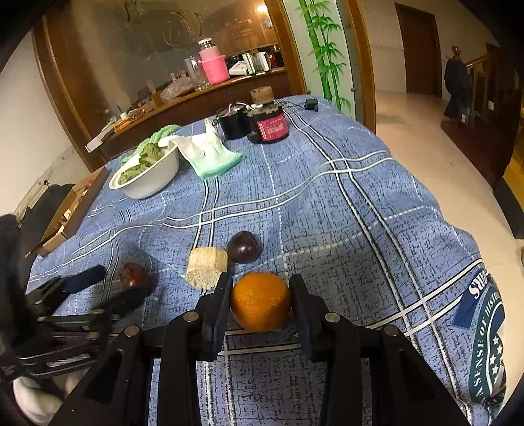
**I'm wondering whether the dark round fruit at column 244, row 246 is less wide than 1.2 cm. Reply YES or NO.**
NO.

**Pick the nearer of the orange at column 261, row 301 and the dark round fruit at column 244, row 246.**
orange

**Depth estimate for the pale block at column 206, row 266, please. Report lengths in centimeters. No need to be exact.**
14

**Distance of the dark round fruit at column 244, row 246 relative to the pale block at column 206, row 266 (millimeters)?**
33

